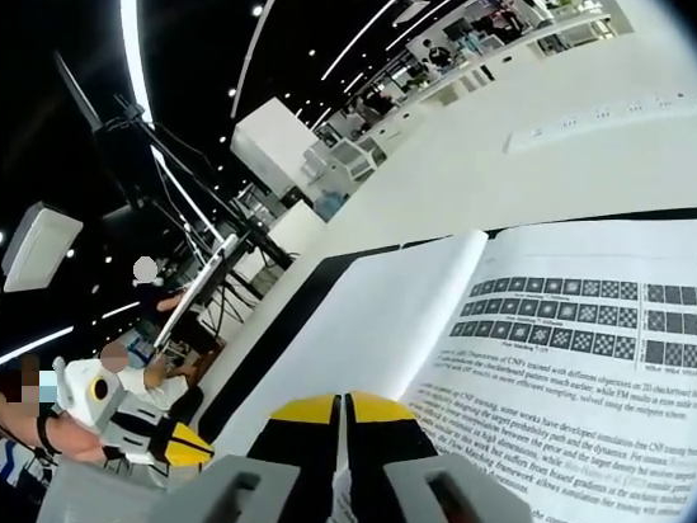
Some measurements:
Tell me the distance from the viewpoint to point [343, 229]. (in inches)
18.0 inches.
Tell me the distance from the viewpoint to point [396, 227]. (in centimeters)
29.2 centimeters.
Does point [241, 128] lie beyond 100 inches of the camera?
Yes.
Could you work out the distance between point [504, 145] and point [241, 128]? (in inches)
180.8 inches.
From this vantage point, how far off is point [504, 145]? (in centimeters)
24.2 centimeters.
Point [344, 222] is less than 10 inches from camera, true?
No.
